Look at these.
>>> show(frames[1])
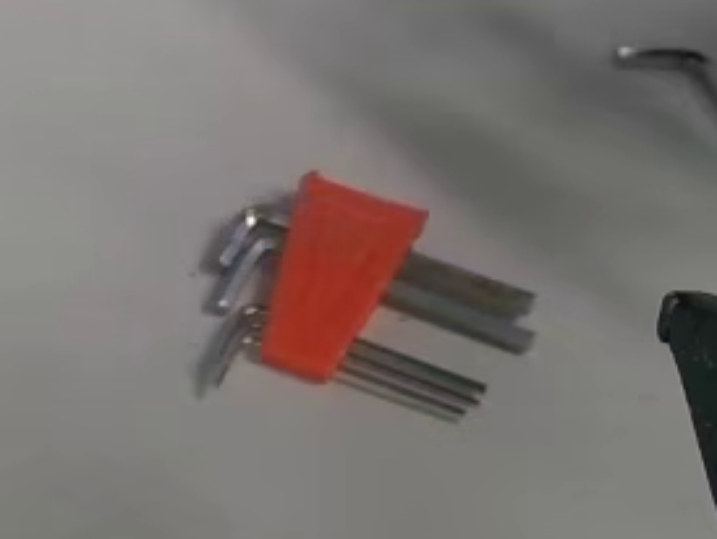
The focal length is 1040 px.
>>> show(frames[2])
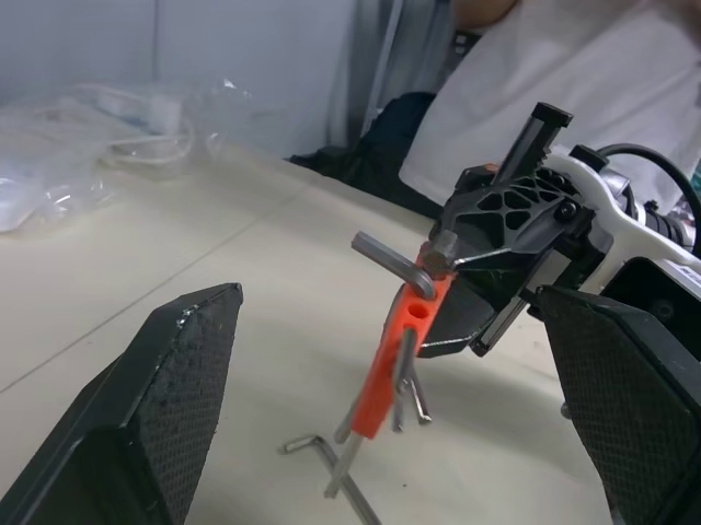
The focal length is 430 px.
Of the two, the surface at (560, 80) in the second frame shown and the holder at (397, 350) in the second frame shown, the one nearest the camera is the holder at (397, 350) in the second frame shown.
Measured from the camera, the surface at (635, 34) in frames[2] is 0.566 m away.
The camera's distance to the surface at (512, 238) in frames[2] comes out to 0.128 m.
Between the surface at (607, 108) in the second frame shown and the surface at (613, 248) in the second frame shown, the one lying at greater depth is the surface at (607, 108) in the second frame shown.
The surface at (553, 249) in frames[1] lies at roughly 0.232 m from the camera.
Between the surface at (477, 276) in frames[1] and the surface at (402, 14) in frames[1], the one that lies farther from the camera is the surface at (402, 14) in frames[1].
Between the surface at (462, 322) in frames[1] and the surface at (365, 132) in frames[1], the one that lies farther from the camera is the surface at (365, 132) in frames[1].
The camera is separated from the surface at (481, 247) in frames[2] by 0.124 m.
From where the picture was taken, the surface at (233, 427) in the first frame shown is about 0.188 m away.
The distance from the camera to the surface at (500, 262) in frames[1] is 0.227 m.
